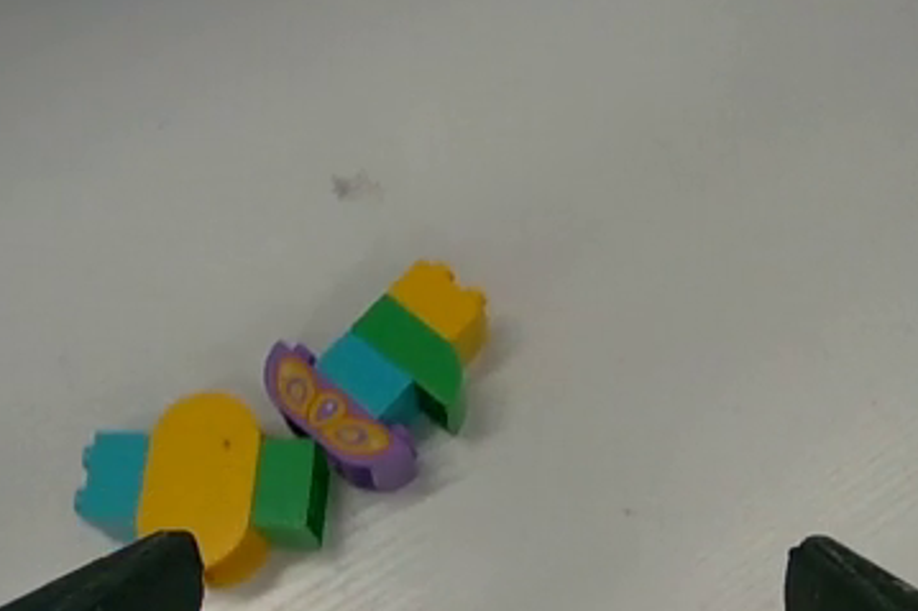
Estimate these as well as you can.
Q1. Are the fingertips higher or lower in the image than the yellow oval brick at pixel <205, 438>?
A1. lower

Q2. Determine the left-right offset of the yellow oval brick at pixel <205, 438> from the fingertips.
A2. left 104 mm

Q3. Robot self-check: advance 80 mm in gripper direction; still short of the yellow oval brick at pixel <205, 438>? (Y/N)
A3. Y

